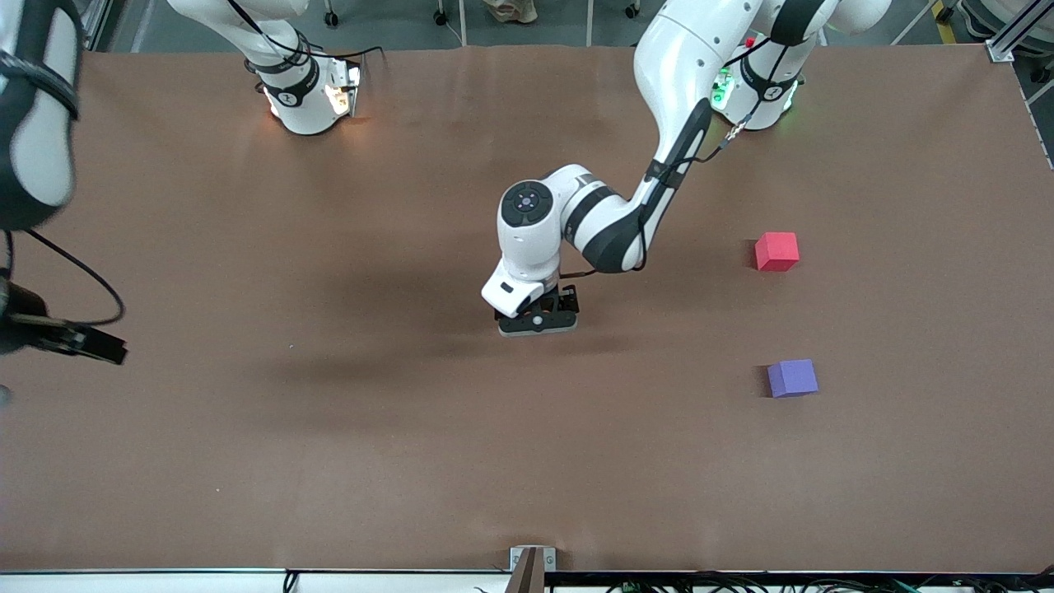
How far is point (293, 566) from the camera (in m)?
0.967
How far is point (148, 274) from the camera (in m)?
1.171
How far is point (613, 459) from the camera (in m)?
1.022
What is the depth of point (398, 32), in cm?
246.4
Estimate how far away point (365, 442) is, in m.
1.042
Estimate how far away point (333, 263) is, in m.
1.177
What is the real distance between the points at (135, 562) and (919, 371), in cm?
151.2
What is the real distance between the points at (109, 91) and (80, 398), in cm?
77.3
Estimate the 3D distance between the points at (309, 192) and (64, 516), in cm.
77.1
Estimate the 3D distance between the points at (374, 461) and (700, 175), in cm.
92.4
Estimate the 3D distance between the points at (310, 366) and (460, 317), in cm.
31.6
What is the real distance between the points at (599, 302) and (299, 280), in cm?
64.0
